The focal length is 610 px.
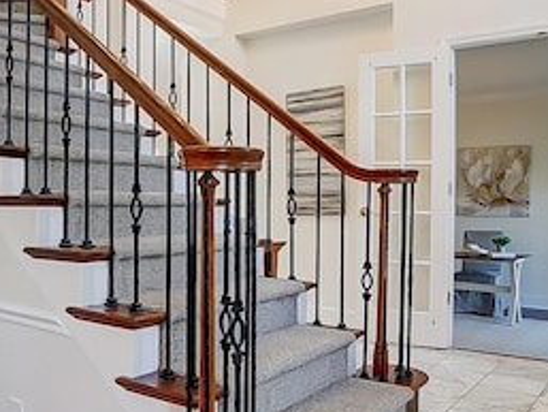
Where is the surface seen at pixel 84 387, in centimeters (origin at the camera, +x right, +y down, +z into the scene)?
(-67, 64, 208)

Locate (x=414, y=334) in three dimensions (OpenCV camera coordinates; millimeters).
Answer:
(976, 922, 4602)

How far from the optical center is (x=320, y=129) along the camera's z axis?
5.23 metres

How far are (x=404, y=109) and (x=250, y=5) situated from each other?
170cm

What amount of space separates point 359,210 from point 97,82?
224 centimetres

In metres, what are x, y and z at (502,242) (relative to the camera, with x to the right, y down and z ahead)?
(2.28, 0.38, 6.72)

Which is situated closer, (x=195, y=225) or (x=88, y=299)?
(x=195, y=225)

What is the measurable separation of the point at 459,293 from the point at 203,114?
342 centimetres

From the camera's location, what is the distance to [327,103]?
5.21 metres

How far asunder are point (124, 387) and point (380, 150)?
3.30 m

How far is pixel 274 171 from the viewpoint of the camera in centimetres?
538

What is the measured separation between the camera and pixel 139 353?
194 cm

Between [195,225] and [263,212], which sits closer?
[195,225]

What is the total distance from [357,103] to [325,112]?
0.97ft

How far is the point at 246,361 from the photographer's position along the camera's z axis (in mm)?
1865

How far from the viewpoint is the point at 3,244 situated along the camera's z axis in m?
2.31

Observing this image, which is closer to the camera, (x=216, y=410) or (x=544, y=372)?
(x=216, y=410)

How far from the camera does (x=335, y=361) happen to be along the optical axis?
267cm

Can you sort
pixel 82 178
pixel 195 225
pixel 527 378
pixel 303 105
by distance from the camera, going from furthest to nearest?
1. pixel 303 105
2. pixel 527 378
3. pixel 82 178
4. pixel 195 225

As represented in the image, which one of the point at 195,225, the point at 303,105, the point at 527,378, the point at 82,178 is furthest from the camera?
the point at 303,105

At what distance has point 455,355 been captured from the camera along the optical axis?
4.32 meters

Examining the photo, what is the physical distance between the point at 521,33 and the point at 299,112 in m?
1.76

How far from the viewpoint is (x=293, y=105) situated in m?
5.37
